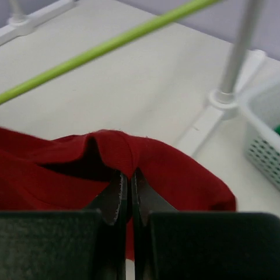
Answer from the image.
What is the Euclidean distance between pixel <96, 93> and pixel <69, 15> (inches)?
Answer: 13.9
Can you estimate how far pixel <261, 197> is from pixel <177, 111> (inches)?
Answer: 7.7
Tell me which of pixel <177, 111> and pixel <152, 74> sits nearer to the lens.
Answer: pixel <177, 111>
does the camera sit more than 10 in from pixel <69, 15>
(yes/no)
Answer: yes
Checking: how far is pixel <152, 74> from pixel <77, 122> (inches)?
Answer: 7.7
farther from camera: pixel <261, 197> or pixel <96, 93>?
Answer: pixel <96, 93>
